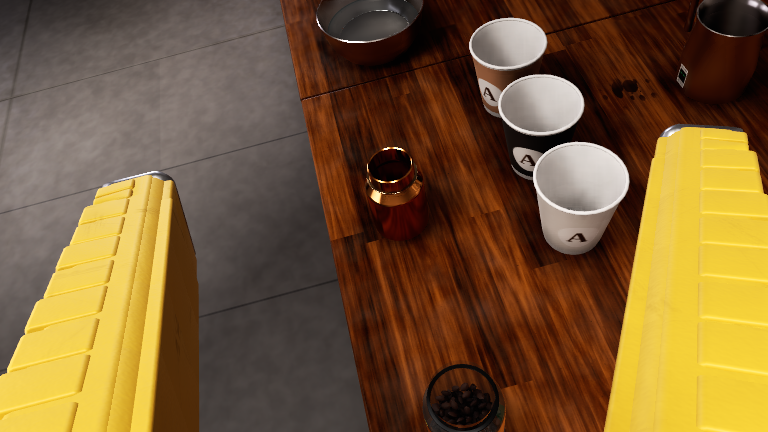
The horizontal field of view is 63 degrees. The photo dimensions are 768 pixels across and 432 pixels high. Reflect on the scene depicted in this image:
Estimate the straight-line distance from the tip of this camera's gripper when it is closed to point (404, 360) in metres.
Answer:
0.51

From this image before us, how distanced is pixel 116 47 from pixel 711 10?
237.8cm

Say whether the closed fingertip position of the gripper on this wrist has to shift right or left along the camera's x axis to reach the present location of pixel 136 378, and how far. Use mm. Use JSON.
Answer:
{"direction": "left", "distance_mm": 43}

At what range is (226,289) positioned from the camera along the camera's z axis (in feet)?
5.96

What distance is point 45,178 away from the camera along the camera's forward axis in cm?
218.9

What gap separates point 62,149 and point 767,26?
2216mm

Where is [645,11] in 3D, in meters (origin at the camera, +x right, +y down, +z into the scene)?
(0.375, -0.293, 0.908)

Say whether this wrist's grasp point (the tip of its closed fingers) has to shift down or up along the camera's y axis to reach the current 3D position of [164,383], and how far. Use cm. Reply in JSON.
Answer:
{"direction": "down", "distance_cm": 3.0}

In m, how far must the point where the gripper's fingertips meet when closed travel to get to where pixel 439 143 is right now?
0.66

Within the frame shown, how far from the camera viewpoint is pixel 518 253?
709mm

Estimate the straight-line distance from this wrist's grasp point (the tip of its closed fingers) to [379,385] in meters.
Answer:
0.51

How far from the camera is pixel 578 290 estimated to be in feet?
2.20

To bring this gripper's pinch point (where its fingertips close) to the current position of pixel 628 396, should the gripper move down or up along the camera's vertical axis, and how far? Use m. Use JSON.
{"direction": "down", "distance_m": 0.027}

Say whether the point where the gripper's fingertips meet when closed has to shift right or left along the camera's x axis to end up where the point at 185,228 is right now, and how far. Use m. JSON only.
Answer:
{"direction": "left", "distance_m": 0.060}

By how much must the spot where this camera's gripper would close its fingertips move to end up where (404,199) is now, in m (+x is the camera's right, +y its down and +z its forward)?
(0.015, -0.013, 0.512)

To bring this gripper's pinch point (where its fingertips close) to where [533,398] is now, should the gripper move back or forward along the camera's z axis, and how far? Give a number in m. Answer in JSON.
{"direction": "forward", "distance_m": 0.445}

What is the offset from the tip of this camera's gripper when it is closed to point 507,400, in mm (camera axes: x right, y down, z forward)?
(113, 184, 447)

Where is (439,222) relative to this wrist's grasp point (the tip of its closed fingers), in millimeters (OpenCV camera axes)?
(59, 13, 580)

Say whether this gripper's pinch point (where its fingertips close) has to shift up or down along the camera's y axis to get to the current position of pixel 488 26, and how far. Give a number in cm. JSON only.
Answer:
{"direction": "up", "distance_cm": 23.3}

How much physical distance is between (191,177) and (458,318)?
1.60 m
